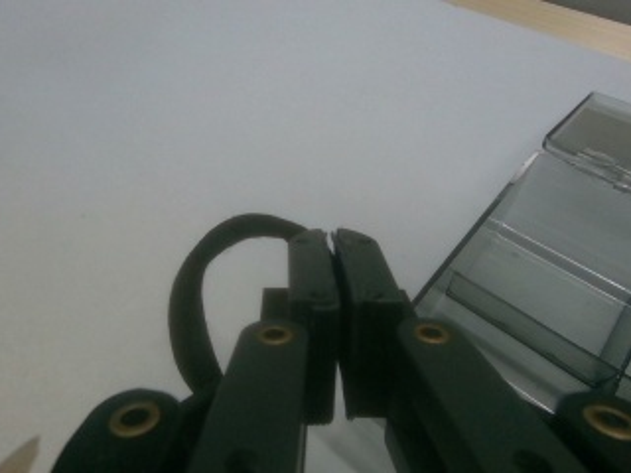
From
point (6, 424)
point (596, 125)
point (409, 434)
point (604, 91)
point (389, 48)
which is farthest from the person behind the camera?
point (389, 48)

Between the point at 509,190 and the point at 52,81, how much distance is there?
301 millimetres

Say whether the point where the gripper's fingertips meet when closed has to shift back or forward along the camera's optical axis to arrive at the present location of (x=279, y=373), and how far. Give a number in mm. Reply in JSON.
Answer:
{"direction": "back", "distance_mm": 52}

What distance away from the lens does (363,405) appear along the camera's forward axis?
78mm

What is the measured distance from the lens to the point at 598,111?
25.7cm

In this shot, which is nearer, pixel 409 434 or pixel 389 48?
pixel 409 434

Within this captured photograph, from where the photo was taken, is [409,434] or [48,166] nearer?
[409,434]

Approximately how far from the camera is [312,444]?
5.97 inches

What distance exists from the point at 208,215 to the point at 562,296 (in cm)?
16.5

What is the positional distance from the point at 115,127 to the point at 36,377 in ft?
0.51

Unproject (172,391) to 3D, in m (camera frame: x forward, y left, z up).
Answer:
(0.162, 0.055, -0.060)

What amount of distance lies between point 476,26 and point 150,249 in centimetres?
28.6

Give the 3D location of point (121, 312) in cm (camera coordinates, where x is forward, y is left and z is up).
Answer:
(18.2, 8.5, -3.3)

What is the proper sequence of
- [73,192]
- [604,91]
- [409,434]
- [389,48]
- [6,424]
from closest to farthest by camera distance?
[409,434], [6,424], [73,192], [604,91], [389,48]

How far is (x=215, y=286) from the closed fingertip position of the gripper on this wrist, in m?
0.09

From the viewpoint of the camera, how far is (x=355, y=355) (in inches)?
3.01

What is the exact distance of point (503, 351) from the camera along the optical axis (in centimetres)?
16.7

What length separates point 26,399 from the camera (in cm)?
16.0

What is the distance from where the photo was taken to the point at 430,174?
23.2cm

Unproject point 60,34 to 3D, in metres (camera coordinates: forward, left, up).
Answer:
(0.328, 0.204, 0.162)

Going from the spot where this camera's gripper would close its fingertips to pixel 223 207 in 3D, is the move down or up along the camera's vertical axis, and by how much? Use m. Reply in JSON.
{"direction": "up", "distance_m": 0.021}

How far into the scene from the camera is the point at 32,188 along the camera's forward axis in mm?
228

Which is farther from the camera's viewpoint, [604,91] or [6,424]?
[604,91]

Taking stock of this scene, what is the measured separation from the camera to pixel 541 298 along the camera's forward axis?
0.607ft

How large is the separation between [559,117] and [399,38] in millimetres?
125

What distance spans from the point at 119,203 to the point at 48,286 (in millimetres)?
54

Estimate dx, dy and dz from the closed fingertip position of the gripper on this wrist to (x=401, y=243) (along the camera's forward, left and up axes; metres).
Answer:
(0.092, -0.038, 0.003)
